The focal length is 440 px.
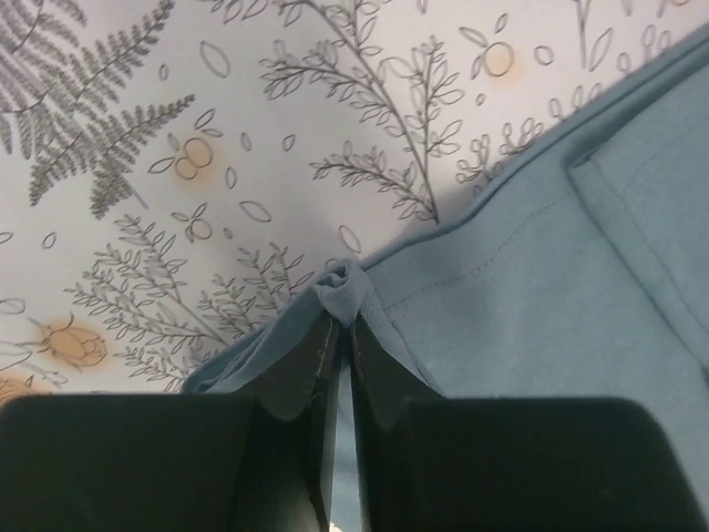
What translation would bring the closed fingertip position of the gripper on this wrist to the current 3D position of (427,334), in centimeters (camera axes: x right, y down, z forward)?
(3.1, 0.5, 1.0)

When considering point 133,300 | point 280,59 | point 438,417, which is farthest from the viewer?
point 133,300

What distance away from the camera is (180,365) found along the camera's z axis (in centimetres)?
15.9

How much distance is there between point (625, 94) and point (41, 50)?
171mm

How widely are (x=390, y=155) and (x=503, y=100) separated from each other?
3.8 centimetres

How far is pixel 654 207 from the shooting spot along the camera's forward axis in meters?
0.14

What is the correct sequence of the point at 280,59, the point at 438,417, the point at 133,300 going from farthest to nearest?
the point at 133,300
the point at 280,59
the point at 438,417

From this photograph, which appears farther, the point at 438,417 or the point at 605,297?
the point at 605,297

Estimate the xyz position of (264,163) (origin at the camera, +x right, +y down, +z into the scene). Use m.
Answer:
(-0.025, -0.033, 0.134)

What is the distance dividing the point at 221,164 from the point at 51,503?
0.12m

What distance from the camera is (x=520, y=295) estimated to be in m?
0.15

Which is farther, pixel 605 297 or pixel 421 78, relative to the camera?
pixel 605 297

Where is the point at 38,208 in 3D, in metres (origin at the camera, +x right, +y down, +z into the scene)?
(-0.096, -0.019, 0.134)

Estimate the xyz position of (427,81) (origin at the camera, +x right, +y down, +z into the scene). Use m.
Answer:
(0.024, -0.056, 0.128)

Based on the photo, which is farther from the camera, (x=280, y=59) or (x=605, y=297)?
(x=605, y=297)

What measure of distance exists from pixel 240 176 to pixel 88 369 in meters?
0.09

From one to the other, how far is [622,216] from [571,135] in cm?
3.3

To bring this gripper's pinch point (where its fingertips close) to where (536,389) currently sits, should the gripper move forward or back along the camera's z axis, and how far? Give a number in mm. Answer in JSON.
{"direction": "forward", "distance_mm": 23}

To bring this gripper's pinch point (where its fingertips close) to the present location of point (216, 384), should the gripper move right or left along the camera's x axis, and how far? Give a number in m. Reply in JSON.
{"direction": "left", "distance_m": 0.045}

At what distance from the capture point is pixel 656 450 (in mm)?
31

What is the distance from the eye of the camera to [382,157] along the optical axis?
135 millimetres

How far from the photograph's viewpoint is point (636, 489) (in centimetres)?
2.9

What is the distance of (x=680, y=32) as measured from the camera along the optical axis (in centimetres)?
12.7

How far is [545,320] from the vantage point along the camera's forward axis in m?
0.16

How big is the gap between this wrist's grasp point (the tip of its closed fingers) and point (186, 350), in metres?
0.06

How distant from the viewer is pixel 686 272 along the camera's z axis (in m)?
0.15

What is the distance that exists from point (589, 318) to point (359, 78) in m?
0.12
